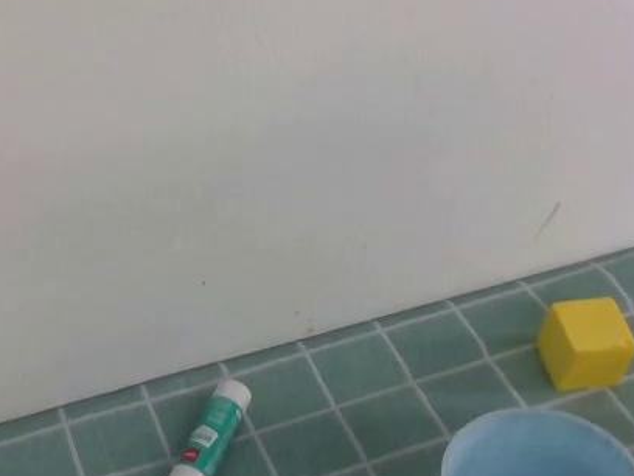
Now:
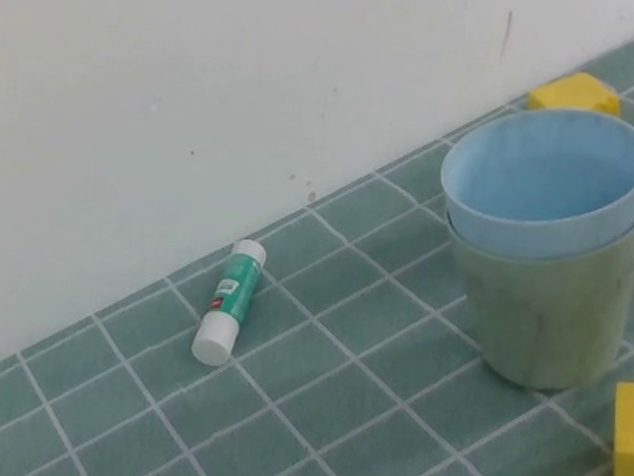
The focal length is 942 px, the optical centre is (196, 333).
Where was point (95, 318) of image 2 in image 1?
[63, 416]
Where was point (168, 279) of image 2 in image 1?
[146, 389]
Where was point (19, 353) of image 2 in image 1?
out of view
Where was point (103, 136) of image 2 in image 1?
[117, 264]
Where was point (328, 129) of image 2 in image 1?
[344, 283]
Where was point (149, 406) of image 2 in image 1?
out of view
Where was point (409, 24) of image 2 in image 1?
[453, 206]
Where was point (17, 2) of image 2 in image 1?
[63, 141]
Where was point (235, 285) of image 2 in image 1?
[214, 437]
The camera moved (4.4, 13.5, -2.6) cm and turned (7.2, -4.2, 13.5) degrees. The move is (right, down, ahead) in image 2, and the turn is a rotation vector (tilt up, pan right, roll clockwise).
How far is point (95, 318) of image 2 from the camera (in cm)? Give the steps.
Same point in image 1: (63, 416)
Lens distortion: small
Without the rotation = (63, 416) rotated by (-7.2, 4.2, -13.5) degrees = (168, 557)
Shift in y = 557 − 318 = 239 px
Pixels from centre = 557 − 333 = 224 px
Depth = (focal length × move down − pixels from centre × move ahead) / shift = (942 × 13.5 − 224 × (-2.6)) / 239 = (12717 − (-582.4)) / 239 = 13299.4 / 239 = 55.6 cm
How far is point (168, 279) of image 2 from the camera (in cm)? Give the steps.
Same point in image 1: (146, 389)
Lens distortion: small
Without the rotation = (146, 389) rotated by (-7.2, 4.2, -13.5) degrees = (243, 510)
Shift in y = 510 − 279 = 231 px
Pixels from centre = 510 − 333 = 177 px
Depth = (focal length × move down − pixels from centre × move ahead) / shift = (942 × 13.5 − 177 × (-2.6)) / 231 = (12717 − (-460.2)) / 231 = 13177.2 / 231 = 57.0 cm
